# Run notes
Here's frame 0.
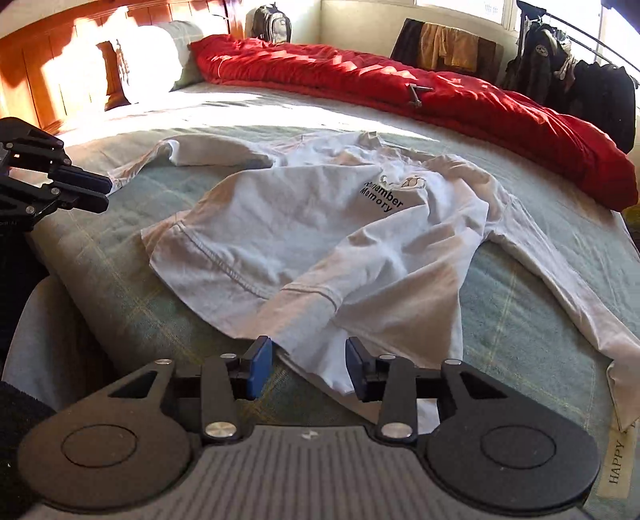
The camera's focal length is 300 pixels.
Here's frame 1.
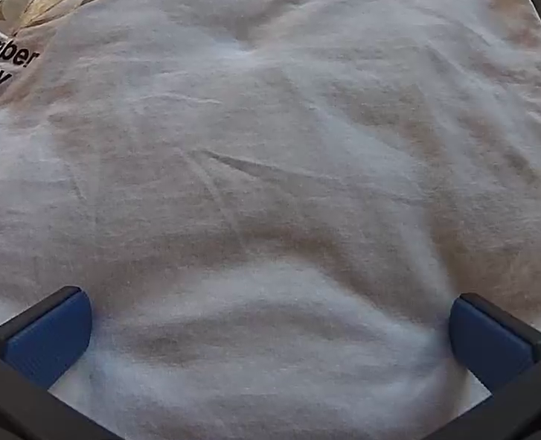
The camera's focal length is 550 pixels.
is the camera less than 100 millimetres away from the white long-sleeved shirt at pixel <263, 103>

No

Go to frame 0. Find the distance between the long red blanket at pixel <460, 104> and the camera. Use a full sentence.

From the look of it, the long red blanket at pixel <460, 104> is 640 millimetres from the camera.

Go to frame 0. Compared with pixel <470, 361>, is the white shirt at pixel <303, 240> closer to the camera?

No

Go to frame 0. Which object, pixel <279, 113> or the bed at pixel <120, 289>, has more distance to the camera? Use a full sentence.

Between pixel <279, 113> and the bed at pixel <120, 289>, the greater distance from the camera belongs to pixel <279, 113>.

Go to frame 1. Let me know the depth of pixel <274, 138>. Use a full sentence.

The z-distance from the camera to pixel <274, 138> is 179 millimetres.

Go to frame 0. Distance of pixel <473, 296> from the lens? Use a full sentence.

In camera coordinates, pixel <473, 296> has a depth of 283 millimetres.

